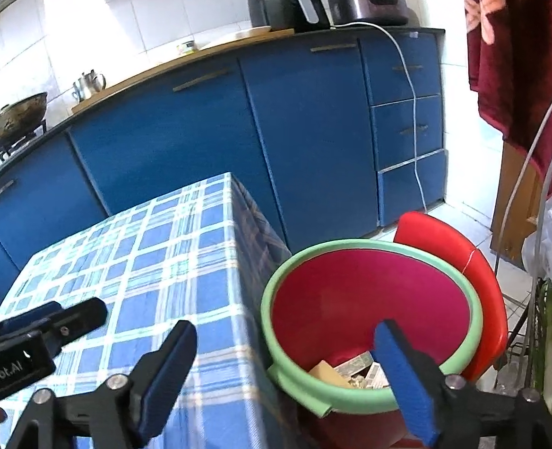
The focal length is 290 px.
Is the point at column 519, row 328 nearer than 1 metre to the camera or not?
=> yes
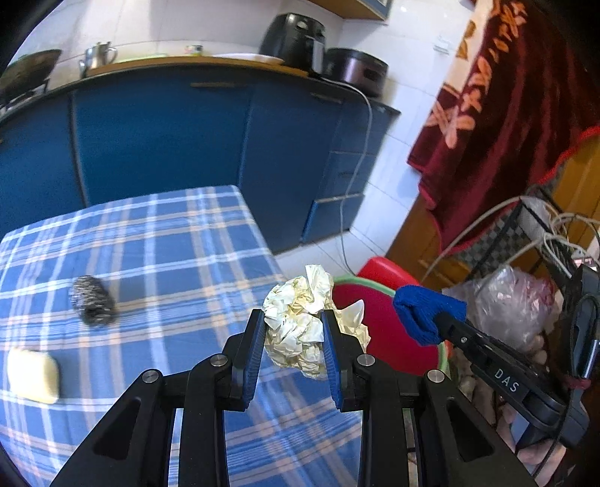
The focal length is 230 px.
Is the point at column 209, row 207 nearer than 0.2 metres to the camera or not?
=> no
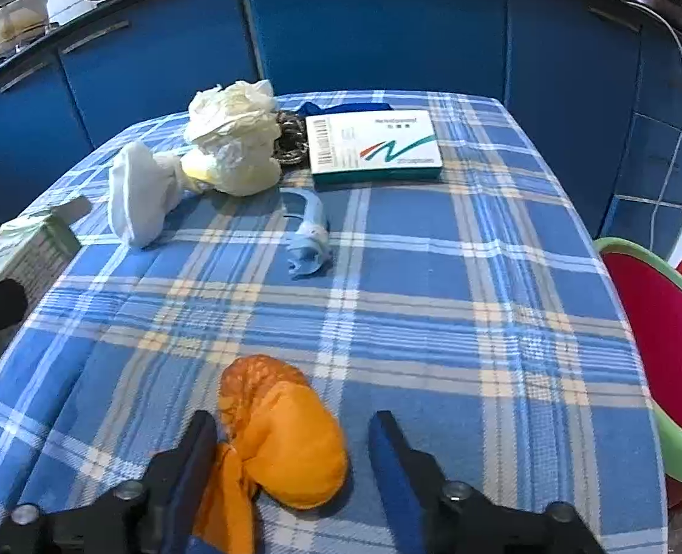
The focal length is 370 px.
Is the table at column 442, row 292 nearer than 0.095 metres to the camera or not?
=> no
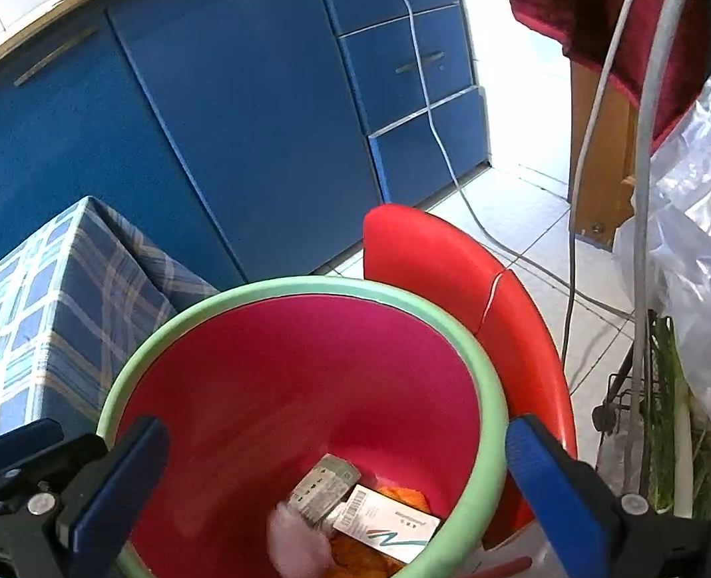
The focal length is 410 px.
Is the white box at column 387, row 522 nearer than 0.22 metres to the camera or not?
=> no
